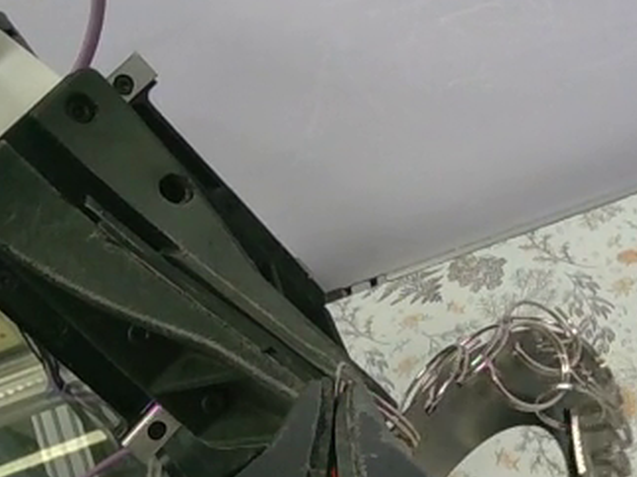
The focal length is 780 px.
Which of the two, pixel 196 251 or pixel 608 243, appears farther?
pixel 608 243

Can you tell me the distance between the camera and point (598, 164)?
32.17 inches

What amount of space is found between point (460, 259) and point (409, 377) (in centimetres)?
16.1

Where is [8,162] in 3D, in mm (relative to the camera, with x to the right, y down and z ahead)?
(-77, -19, 196)

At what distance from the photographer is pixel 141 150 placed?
0.667ft

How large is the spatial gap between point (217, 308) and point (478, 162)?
2.156 ft

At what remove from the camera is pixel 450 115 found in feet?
2.553

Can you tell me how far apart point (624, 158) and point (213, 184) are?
678mm

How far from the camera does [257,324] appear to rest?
0.182 meters

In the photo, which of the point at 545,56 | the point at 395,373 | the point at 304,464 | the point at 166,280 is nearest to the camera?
the point at 304,464

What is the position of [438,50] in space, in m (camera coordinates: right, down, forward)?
(0.114, -0.177, 0.741)

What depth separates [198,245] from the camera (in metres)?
0.193

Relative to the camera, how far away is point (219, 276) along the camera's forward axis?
0.188 meters

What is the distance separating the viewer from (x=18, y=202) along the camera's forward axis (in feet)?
0.638

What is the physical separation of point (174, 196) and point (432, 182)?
2.078 feet

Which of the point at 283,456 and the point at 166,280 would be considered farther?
the point at 166,280

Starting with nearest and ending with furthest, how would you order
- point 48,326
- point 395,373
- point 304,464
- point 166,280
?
point 304,464
point 166,280
point 48,326
point 395,373

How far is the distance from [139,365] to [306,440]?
0.119 metres

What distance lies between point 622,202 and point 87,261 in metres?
0.673

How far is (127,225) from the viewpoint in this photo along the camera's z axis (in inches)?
7.89

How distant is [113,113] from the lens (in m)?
0.206

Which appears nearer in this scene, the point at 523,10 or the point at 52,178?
the point at 52,178

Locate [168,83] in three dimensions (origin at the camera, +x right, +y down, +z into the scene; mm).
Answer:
(-141, -145, 745)
